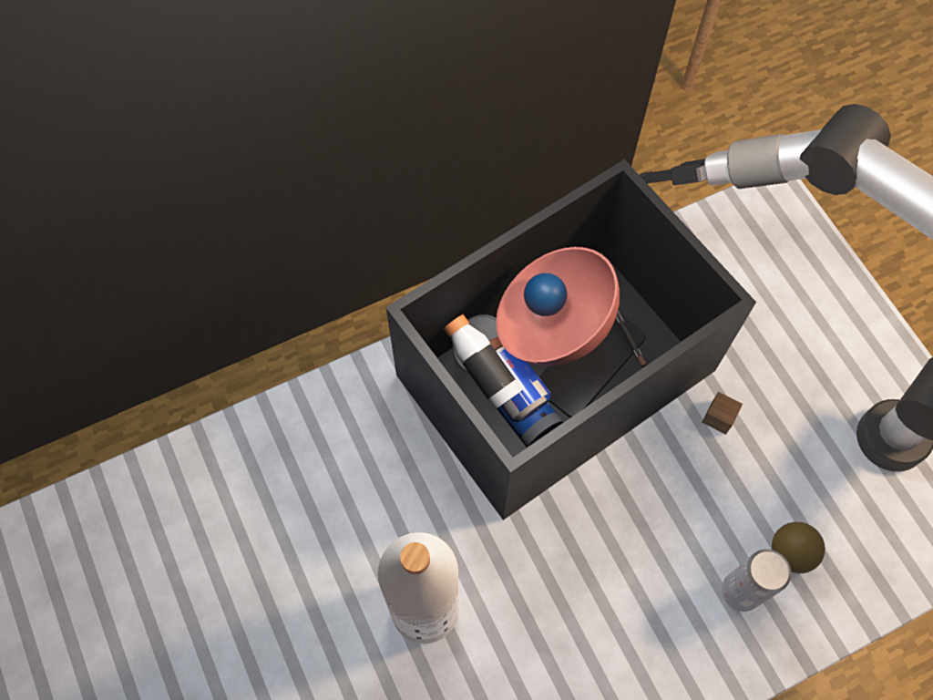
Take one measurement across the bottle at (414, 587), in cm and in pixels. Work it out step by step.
Physical span ≈ 8.2 cm
Edge pixels: (381, 589), (458, 586)
Span in pixels = √((458 − 381)² + (589 − 586)²) = 77 px
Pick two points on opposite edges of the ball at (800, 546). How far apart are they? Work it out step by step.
Physical span ≈ 6.5 cm
Edge pixels: (782, 525), (817, 566)
Span in pixels = √((817 − 782)² + (566 − 525)²) = 54 px
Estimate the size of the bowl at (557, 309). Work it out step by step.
Physical span ≈ 16.9 cm
Edge pixels: (512, 355), (607, 260)
Span in pixels = √((607 − 512)² + (355 − 260)²) = 134 px
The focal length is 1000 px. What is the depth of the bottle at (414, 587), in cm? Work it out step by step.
Depth = focal length × physical span ÷ span in pixels = 1000 × 8.2 ÷ 77 = 106.5 cm
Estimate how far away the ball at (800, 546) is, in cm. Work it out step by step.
Depth = focal length × physical span ÷ span in pixels = 1000 × 6.5 ÷ 54 = 120.4 cm
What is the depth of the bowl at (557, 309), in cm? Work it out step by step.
Depth = focal length × physical span ÷ span in pixels = 1000 × 16.9 ÷ 134 = 126.1 cm
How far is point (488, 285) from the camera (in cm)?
135.5
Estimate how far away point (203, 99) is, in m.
1.404
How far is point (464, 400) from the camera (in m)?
1.191
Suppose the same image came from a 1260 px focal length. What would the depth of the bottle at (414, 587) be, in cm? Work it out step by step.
Depth = focal length × physical span ÷ span in pixels = 1260 × 8.2 ÷ 77 = 134.2 cm
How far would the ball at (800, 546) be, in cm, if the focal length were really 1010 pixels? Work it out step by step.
Depth = focal length × physical span ÷ span in pixels = 1010 × 6.5 ÷ 54 = 121.6 cm
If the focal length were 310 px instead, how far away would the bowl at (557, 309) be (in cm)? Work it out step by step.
Depth = focal length × physical span ÷ span in pixels = 310 × 16.9 ÷ 134 = 39.1 cm
